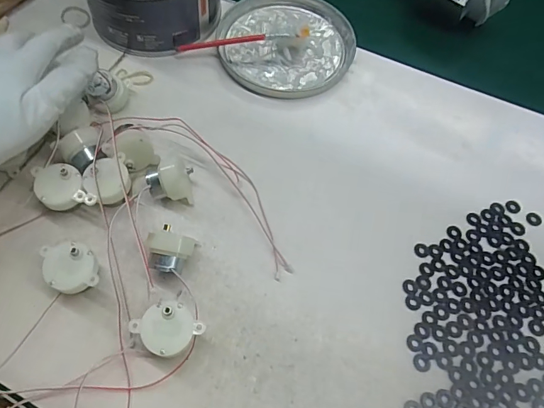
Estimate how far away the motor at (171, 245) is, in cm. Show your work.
Edge pixels: (148, 233), (189, 257)
Actual size ≈ 3.2 cm
Size in the image = sqrt((189 - 148)^2 + (257 - 233)^2) = 48 px
Focal length ≈ 400 px
Depth = focal length * actual size / size in the image = 400 * 3.2 / 48 = 26.7 cm
